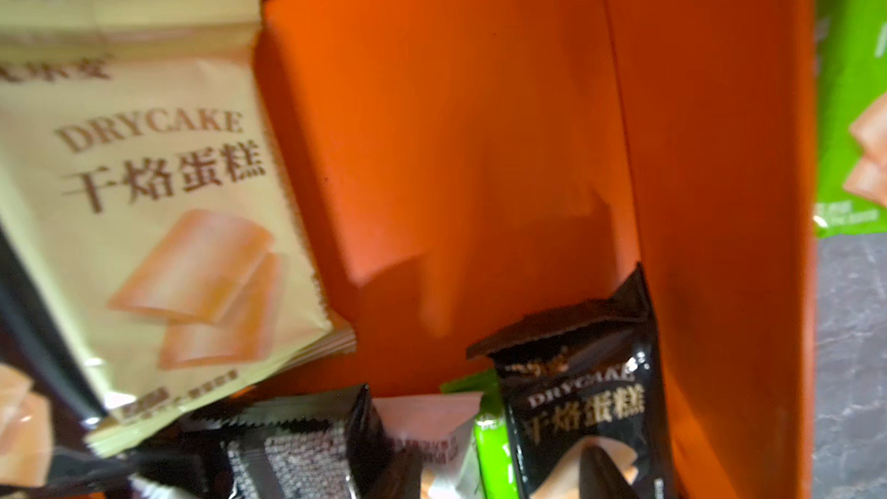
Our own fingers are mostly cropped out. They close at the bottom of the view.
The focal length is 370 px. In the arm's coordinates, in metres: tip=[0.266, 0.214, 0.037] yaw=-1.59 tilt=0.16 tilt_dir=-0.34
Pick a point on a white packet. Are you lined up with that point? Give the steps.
White packet: at (429, 422)
Spot straight below the gripper: (495, 455)
Gap right in the image: about -0.018 m
Gap up in the image: about 0.010 m
Image right, in the arm's axes = (cos(yaw), sin(yaw)) = (cos(-1.59), sin(-1.59)) = (-0.019, -1.000)
Image up, in the arm's axes = (-sin(yaw), cos(yaw)) = (1.000, -0.019)
Move = gap right * image right + gap up * image up = -0.018 * (-0.019, -1.000) + 0.010 * (1.000, -0.019) = (0.010, 0.018) m
Target = tip + move = (0.266, 0.214) + (0.010, 0.018) = (0.276, 0.232) m
Length of the move = sqrt(0.010^2 + 0.018^2) = 0.021 m
Lined up (within 0.02 m)? 0.021 >= 0.02, so no
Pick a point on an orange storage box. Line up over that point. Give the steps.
Orange storage box: at (543, 108)
Spot straight below the gripper: (495, 455)
Gap right in the image: about 0.012 m
Gap up in the image: about 0.083 m
Image right, in the arm's axes = (cos(yaw), sin(yaw)) = (cos(-1.59), sin(-1.59)) = (-0.019, -1.000)
Image up, in the arm's axes = (-sin(yaw), cos(yaw)) = (1.000, -0.019)
Move = gap right * image right + gap up * image up = 0.012 * (-0.019, -1.000) + 0.083 * (1.000, -0.019) = (0.083, -0.014) m
Target = tip + move = (0.266, 0.214) + (0.083, -0.014) = (0.349, 0.200) m
Length of the move = sqrt(0.083^2 + (-0.014)^2) = 0.084 m
Lined up before moving (within 0.02 m)? 0.084 >= 0.02, so no
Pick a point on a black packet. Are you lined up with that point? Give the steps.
Black packet: at (576, 360)
Spot straight below the gripper: (495, 455)
Gap right in the image: about 0.018 m
Gap up in the image: about 0.028 m
Image right, in the arm's axes = (cos(yaw), sin(yaw)) = (cos(-1.59), sin(-1.59)) = (-0.019, -1.000)
Image up, in the arm's axes = (-sin(yaw), cos(yaw)) = (1.000, -0.019)
Move = gap right * image right + gap up * image up = 0.018 * (-0.019, -1.000) + 0.028 * (1.000, -0.019) = (0.028, -0.019) m
Target = tip + move = (0.266, 0.214) + (0.028, -0.019) = (0.294, 0.195) m
Length of the move = sqrt(0.028^2 + (-0.019)^2) = 0.034 m
Lined up (within 0.02 m)? 0.034 >= 0.02, so no
